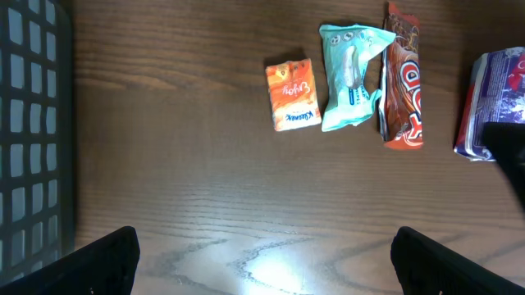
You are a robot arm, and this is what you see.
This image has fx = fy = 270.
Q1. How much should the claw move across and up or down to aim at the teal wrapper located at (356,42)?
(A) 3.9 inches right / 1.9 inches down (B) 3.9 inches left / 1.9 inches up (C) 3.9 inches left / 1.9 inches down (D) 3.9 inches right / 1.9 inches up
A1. D

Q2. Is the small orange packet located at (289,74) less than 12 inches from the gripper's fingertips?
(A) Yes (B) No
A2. A

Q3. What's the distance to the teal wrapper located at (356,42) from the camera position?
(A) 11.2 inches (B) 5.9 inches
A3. A

